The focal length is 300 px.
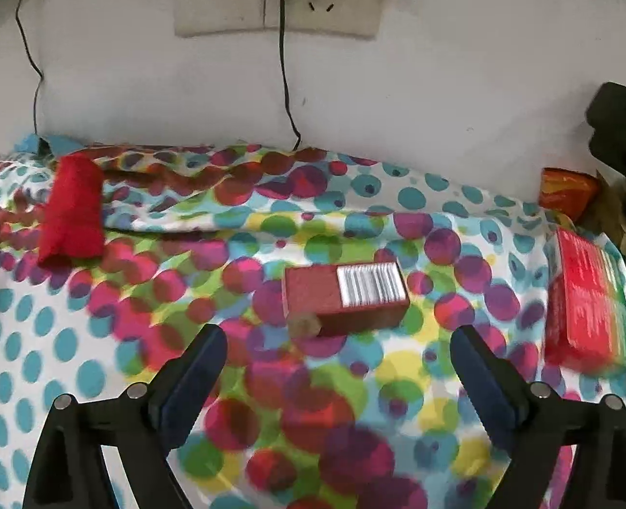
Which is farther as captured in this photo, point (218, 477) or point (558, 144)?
point (558, 144)

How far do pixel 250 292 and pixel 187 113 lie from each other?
19.5cm

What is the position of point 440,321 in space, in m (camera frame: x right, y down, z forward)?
(0.075, 0.040, 0.164)

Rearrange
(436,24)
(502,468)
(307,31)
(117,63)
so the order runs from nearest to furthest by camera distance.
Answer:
(502,468) < (436,24) < (307,31) < (117,63)

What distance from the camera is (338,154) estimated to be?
25.0 centimetres

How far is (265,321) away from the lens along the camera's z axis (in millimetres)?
162

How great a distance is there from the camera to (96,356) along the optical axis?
13.8 centimetres

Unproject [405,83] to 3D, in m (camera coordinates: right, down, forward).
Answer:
(0.070, -0.133, 0.197)

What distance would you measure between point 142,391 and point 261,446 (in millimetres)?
74

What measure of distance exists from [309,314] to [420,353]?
0.068 metres

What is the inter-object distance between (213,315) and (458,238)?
167 mm

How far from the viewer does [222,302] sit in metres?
0.169

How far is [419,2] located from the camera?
0.473ft

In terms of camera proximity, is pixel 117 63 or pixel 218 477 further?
pixel 117 63

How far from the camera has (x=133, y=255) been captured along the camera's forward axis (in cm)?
18.7

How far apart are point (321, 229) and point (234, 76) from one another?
0.516ft

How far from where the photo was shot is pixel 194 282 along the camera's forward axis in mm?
176

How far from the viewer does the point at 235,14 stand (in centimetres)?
17.0

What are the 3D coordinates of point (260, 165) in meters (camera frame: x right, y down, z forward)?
(-0.046, -0.076, 0.248)

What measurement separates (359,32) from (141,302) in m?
0.236

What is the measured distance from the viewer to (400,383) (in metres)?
0.141

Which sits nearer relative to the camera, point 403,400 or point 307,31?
point 403,400

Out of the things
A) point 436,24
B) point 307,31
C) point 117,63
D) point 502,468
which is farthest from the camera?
point 117,63
